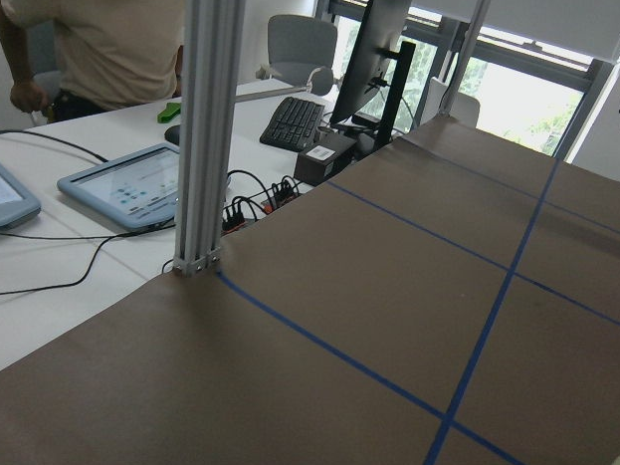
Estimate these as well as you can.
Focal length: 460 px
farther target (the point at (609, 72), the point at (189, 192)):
point at (609, 72)
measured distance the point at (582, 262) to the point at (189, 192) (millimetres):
787
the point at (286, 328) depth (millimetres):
602
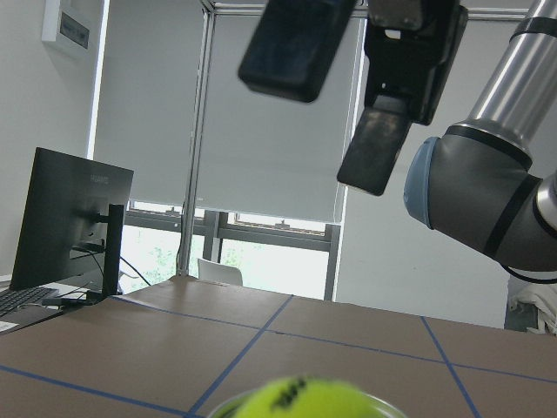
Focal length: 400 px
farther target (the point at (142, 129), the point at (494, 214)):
point at (142, 129)
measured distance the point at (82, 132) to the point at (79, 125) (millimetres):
48
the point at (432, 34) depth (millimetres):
153
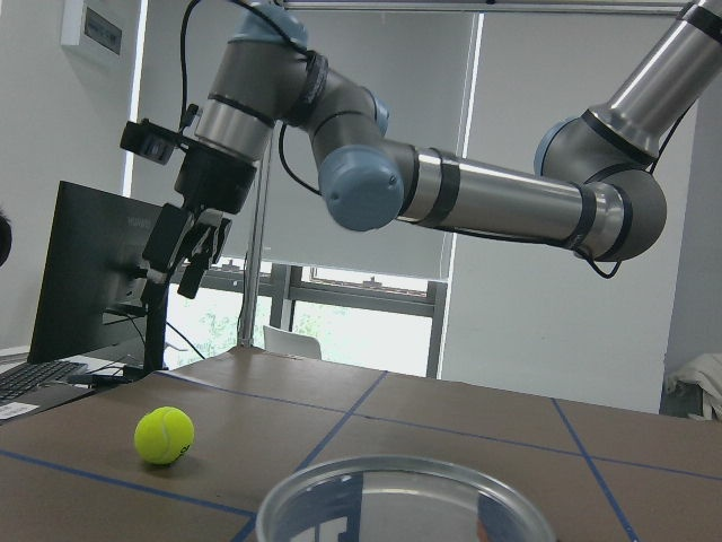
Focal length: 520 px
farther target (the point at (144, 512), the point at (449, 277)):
point at (449, 277)
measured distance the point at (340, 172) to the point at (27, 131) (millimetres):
2144
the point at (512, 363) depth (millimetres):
2373
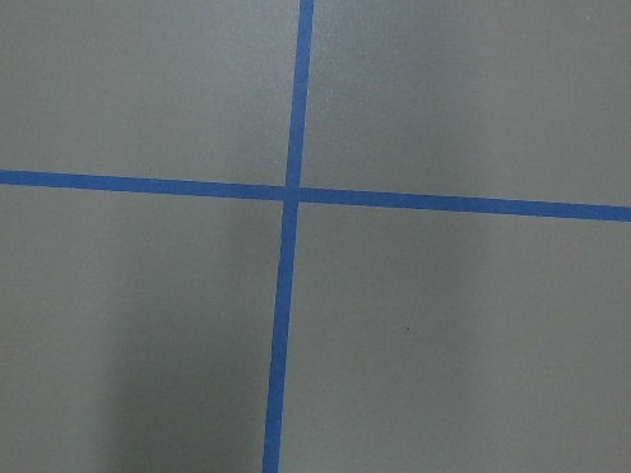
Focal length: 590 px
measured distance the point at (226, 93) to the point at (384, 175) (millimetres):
125
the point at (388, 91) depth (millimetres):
410
